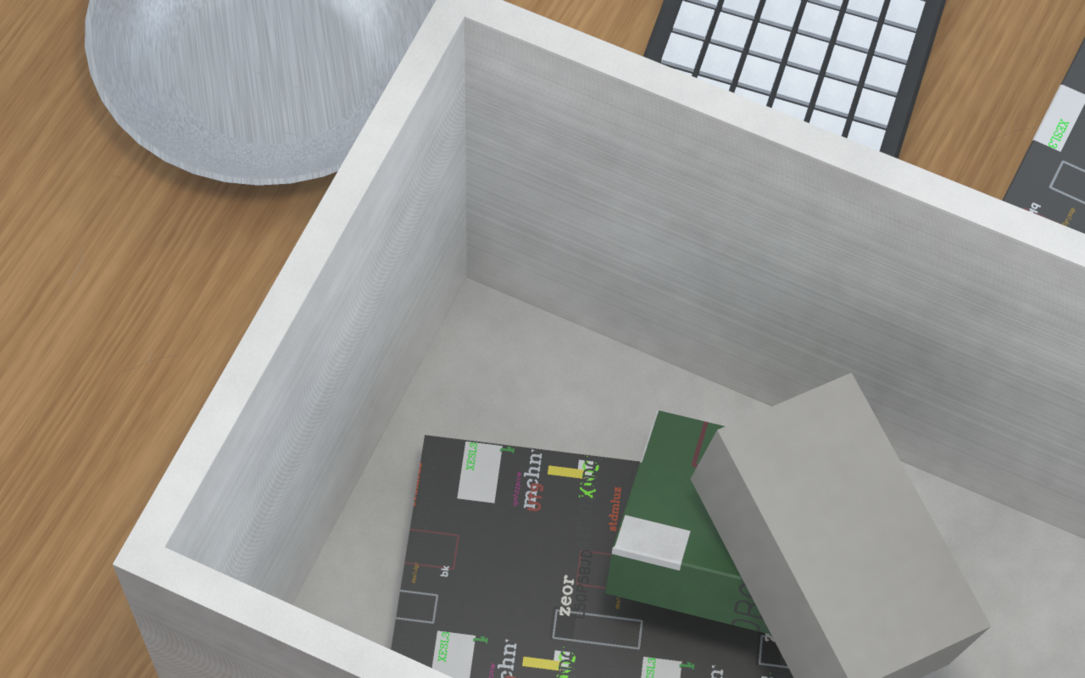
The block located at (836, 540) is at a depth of 876 millimetres.
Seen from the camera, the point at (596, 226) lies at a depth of 983 millimetres.
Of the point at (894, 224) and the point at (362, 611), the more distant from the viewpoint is the point at (362, 611).
